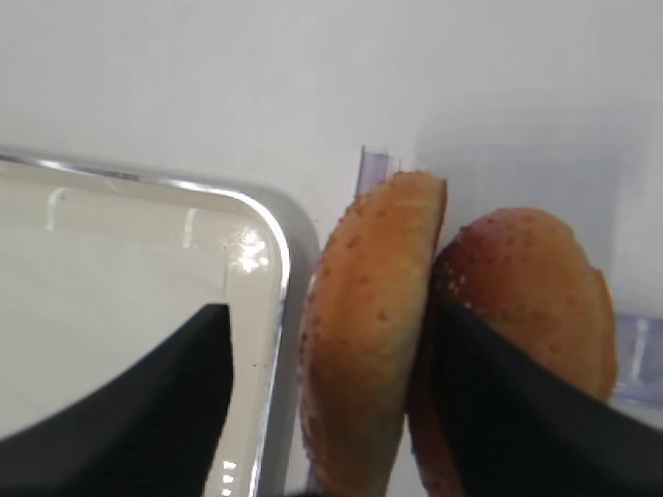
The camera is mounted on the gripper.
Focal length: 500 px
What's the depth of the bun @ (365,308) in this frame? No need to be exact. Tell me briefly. Looks like 4 inches.
